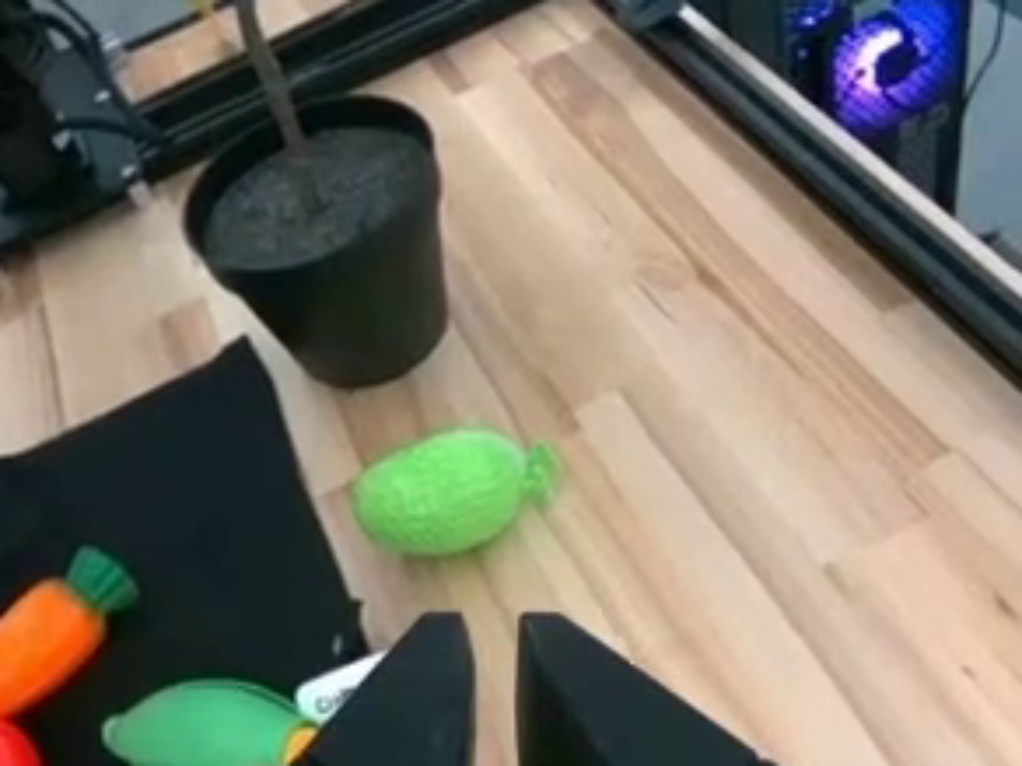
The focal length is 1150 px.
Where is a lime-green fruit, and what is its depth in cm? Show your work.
Pixel: (449, 491)
Opposite edges: (362, 528), (551, 453)
Span in the image = √((551 − 362)² + (528 − 453)²) = 203 px
Physical span ≈ 8.4 cm
Depth = focal length × physical span ÷ span in the image = 1150 × 8.4 ÷ 203 = 47.6 cm
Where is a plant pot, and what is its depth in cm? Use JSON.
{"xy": [327, 243], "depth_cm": 48.6}
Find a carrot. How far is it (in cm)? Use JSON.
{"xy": [40, 638], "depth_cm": 47.5}
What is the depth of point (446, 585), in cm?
47.4
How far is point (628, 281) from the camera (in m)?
0.556
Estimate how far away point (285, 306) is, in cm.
50.2
